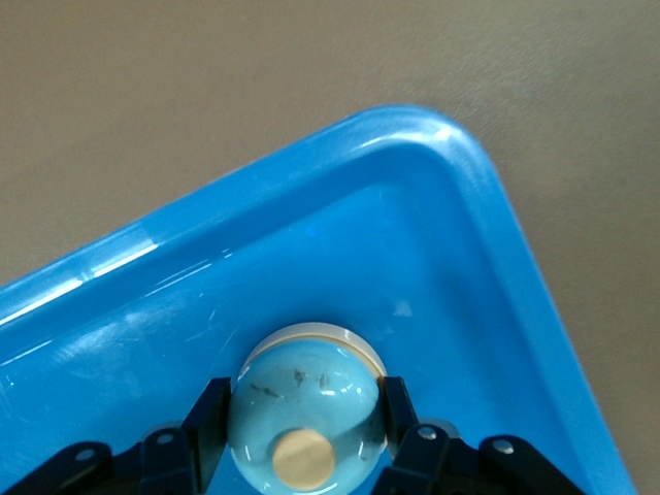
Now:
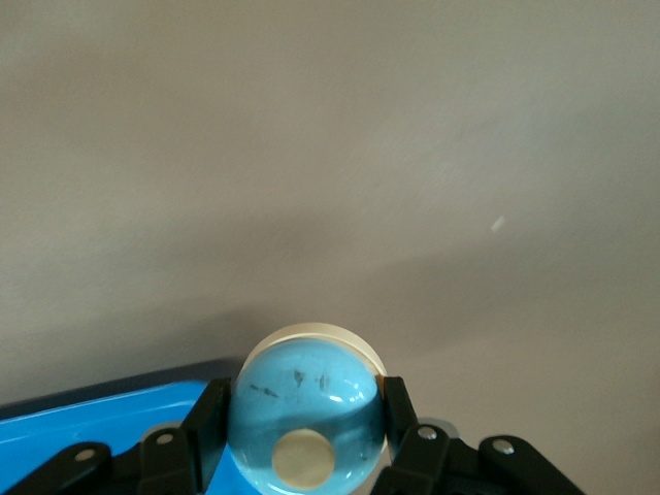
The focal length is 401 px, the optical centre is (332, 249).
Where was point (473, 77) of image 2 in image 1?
out of view
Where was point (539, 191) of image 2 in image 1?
out of view
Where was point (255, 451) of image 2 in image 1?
moved
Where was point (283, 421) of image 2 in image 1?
moved
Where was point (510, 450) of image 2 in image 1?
on the gripper
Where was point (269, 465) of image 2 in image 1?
moved
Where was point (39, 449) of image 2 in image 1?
[152, 322]
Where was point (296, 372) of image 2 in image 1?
moved
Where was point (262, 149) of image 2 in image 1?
out of view
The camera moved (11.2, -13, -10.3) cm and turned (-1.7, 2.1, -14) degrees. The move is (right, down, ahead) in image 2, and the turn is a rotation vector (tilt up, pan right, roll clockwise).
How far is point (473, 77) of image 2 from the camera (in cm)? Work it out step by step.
Match in image 1: out of view, so can't triangulate
Depth by eye ≈ 25.2 cm
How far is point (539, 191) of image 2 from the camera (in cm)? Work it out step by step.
Match in image 1: out of view, so can't triangulate
Depth by eye ≈ 26.1 cm
